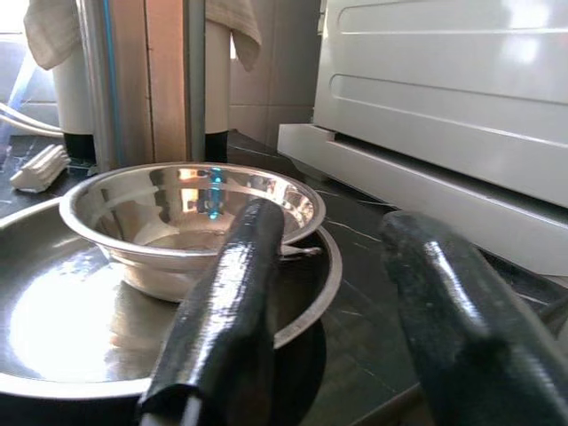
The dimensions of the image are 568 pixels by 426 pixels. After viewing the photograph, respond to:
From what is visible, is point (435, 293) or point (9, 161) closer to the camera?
point (435, 293)

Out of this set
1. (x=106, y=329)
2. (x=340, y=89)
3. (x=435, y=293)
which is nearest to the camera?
(x=435, y=293)

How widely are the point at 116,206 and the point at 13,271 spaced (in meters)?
0.07

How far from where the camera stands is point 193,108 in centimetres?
35.8

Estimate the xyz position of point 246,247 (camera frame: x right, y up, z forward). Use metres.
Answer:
(-0.007, -0.008, 0.070)

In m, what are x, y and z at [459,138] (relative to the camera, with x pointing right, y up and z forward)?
(0.181, 0.072, 0.366)

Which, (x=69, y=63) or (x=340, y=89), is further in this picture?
(x=340, y=89)

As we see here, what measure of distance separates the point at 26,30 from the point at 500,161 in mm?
487

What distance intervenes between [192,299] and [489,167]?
0.36 metres

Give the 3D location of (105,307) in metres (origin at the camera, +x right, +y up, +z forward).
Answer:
(-0.096, -0.054, 0.191)

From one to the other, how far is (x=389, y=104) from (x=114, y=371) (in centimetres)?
39.5

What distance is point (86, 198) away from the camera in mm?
213

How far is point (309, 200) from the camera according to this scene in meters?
0.22

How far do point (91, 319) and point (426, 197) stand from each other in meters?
0.34

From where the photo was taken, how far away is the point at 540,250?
304 millimetres

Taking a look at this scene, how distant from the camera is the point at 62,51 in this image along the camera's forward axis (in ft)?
1.24

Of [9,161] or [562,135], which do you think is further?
[9,161]

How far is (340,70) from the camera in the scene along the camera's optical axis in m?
0.49

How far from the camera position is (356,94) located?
47.3 centimetres

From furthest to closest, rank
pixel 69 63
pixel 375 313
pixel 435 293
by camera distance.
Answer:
1. pixel 69 63
2. pixel 375 313
3. pixel 435 293

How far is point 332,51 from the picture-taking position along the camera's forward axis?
0.50 meters

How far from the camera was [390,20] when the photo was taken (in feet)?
1.35

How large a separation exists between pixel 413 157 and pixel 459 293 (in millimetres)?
382
